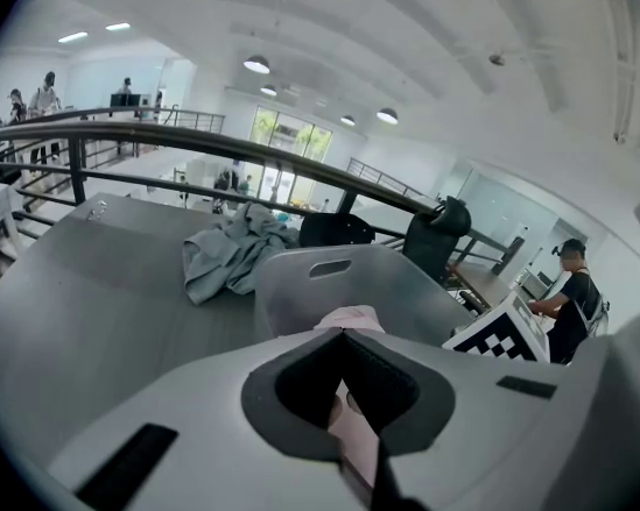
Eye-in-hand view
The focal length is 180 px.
How much distance separates the camera from the basket at <315, 285>? No need to be exact. Spell it out.
Twenty-six centimetres.
Check: the surface at <243, 276> nearer than 80 centimetres to camera?
Yep.
Say whether the surface at <331, 77> sits closer to the lens than the surface at <245, 283> does.
Nope.
Work out how far the surface at <447, 158> is from the camera's viewpoint. No need to be exact. Spell it out.
Three hundred twelve centimetres.
Calculate the distance from the basket at <315, 285> to the surface at <331, 77>. No need to be exact. Spell it out.
Six hundred twenty-nine centimetres.
Distance of the surface at <377, 92> from the lens? No need to be exact. Spell it out.
Three hundred sixty-two centimetres.
